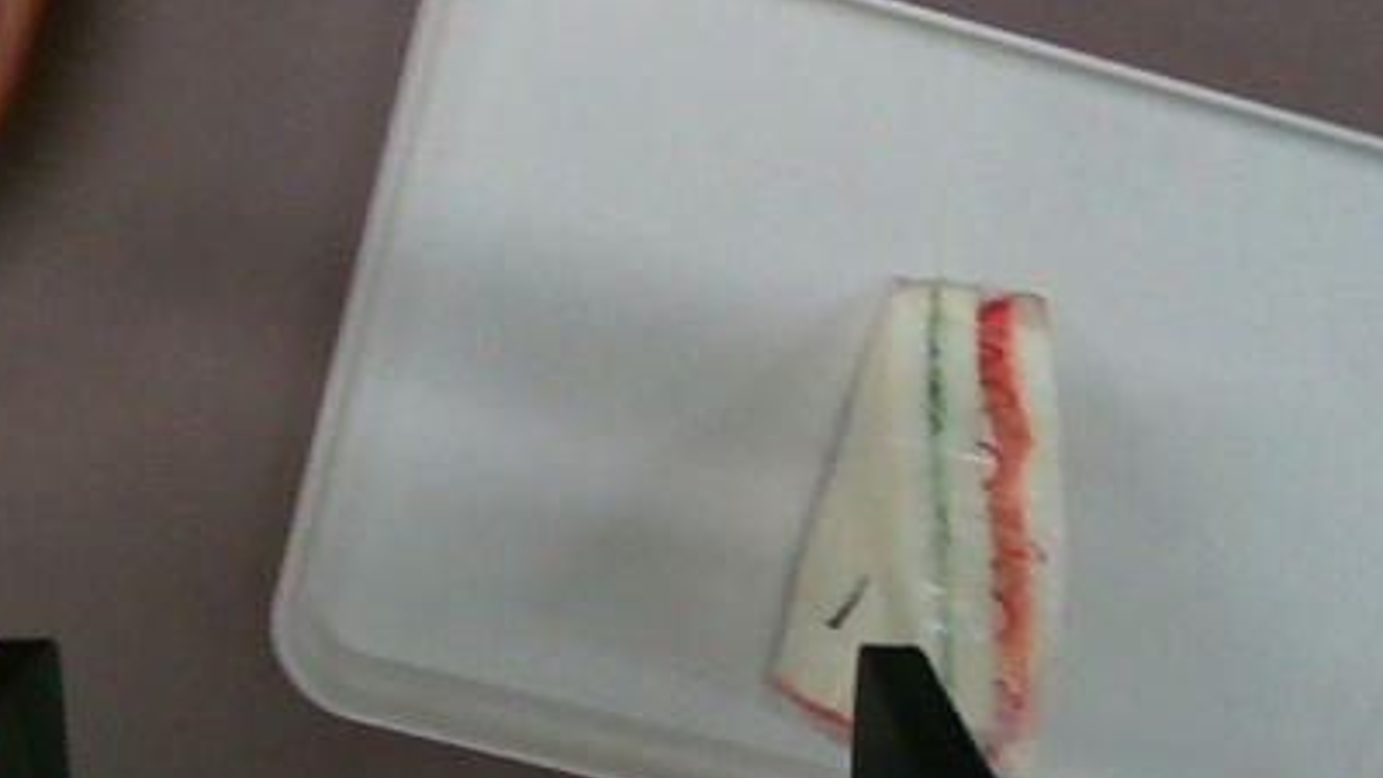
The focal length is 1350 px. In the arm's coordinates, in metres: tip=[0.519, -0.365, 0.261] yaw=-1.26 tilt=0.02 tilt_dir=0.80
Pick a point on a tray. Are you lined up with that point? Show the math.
Tray: at (596, 250)
Where the gripper would land: (531, 278)
Offset right in the image ≈ 0.020 m
Offset up in the image ≈ 0.008 m
Image right, in the arm's axes = (cos(yaw), sin(yaw)) = (cos(-1.26), sin(-1.26)) = (0.306, -0.952)
Image up, in the arm's axes = (-sin(yaw), cos(yaw)) = (0.952, 0.306)
Move = offset right · image right + offset up · image up = 0.020 · (0.306, -0.952) + 0.008 · (0.952, 0.306) = (0.014, -0.017) m
Target = tip + move = (0.519, -0.365) + (0.014, -0.017) = (0.533, -0.382) m
Length of the move = √(0.014² + (-0.017)²) = 0.022 m
Lined up (within 0.02 m)? 0.022 ≥ 0.02, so no
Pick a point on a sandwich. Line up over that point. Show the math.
Sandwich: at (945, 548)
Where the gripper would land: (531, 278)
Offset right in the image ≈ 0.115 m
Offset up in the image ≈ -0.065 m
Image right, in the arm's axes = (cos(yaw), sin(yaw)) = (cos(-1.26), sin(-1.26)) = (0.306, -0.952)
Image up, in the arm's axes = (-sin(yaw), cos(yaw)) = (0.952, 0.306)
Move = offset right · image right + offset up · image up = 0.115 · (0.306, -0.952) + (-0.065) · (0.952, 0.306) = (-0.027, -0.129) m
Target = tip + move = (0.519, -0.365) + (-0.027, -0.129) = (0.492, -0.494) m
Length of the move = √((-0.027)² + (-0.129)²) = 0.132 m
Lined up before moving (within 0.02 m)? 0.132 ≥ 0.02, so no
